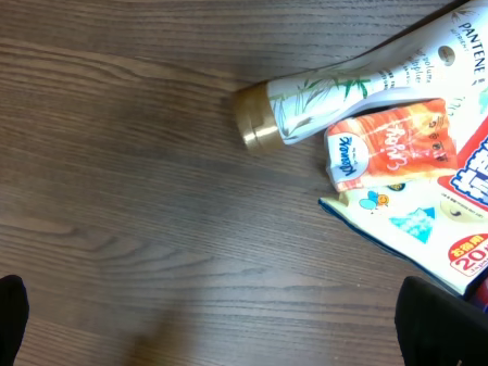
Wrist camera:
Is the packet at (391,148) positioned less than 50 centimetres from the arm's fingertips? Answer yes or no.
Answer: yes
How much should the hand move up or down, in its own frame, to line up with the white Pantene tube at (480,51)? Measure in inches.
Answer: up by 1.8 inches
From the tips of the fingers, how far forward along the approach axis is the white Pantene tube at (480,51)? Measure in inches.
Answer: 5.4 inches
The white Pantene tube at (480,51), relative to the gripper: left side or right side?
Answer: right
